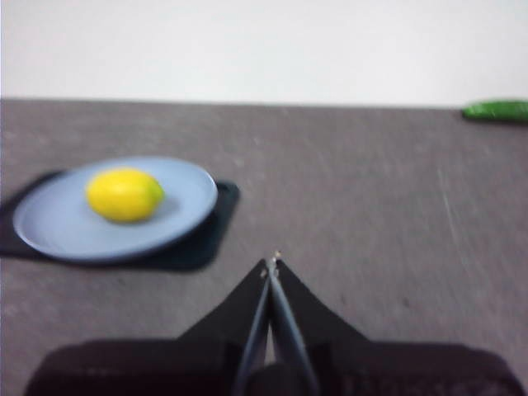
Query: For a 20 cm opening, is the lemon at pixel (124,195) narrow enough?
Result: yes
